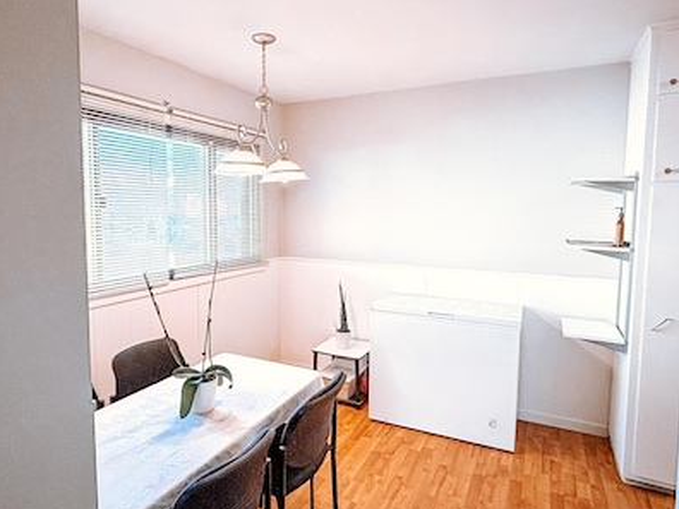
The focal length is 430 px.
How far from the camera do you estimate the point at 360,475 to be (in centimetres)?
254

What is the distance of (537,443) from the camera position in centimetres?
302

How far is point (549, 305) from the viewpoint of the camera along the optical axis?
3157mm

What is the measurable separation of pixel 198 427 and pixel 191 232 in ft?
5.54

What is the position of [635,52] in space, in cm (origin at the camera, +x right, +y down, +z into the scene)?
(170, -119, 270)

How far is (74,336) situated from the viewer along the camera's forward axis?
70 centimetres

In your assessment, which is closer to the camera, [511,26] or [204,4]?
[204,4]

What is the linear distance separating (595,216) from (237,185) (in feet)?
8.34

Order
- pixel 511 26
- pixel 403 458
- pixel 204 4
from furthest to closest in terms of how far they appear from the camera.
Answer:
1. pixel 403 458
2. pixel 511 26
3. pixel 204 4

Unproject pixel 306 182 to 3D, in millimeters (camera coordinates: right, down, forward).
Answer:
(-325, -653, 3869)

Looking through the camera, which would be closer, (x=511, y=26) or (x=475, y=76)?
(x=511, y=26)

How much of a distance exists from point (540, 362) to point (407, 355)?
963 millimetres

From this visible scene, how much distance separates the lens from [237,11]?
1981mm

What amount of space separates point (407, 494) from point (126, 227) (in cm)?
217

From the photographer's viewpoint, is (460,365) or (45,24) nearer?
(45,24)

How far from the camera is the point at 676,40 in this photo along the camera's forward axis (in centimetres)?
225

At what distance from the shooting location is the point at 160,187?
2.71 meters

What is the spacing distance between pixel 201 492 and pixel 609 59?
3207 mm

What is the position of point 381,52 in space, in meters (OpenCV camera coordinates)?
(0.23, -1.21, 2.59)

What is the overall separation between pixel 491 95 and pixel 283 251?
2111mm

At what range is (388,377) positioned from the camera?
3086 millimetres

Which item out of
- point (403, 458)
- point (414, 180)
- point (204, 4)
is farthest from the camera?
point (414, 180)

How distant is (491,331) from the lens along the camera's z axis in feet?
9.19
